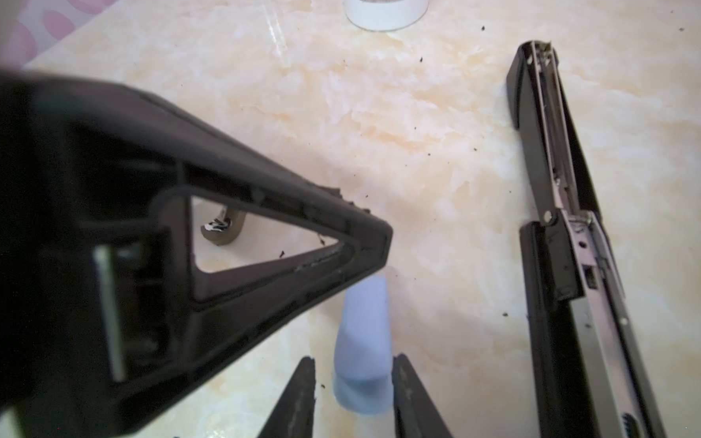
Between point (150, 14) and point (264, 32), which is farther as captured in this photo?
point (150, 14)

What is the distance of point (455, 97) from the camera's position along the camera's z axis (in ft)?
0.725

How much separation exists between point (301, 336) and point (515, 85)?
0.740 feet

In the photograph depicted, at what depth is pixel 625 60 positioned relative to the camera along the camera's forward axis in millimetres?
218

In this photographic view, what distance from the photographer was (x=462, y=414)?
130 millimetres

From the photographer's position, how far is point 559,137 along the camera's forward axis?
0.161 m

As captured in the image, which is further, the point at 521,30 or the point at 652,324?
the point at 521,30

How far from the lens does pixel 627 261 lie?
0.498ft

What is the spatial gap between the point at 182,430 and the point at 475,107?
10.93 inches

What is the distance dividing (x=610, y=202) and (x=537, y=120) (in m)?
0.067

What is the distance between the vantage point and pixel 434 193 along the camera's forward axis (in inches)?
7.25

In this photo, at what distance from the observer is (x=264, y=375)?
5.79 inches

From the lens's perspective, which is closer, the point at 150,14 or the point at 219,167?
the point at 219,167

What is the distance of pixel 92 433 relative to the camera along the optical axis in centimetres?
5.2

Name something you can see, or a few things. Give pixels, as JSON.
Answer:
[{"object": "small brownish ring", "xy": [221, 229]}]

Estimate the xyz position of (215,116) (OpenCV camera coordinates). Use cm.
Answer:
(-12.4, -8.8, 24.3)

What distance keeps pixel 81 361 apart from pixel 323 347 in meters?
0.116

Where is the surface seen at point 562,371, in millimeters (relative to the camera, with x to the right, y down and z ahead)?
(101, 68, 125)
